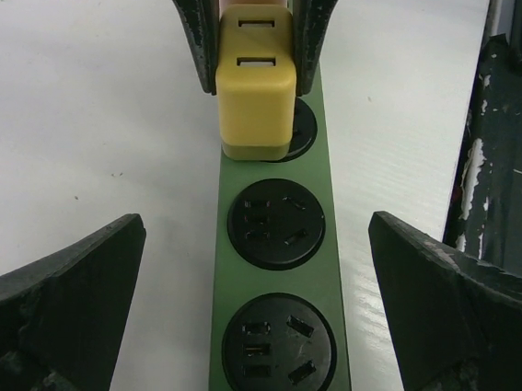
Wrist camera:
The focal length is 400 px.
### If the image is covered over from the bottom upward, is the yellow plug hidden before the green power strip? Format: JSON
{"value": "no"}

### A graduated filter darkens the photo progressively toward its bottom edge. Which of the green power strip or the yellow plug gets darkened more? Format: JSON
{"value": "the green power strip"}

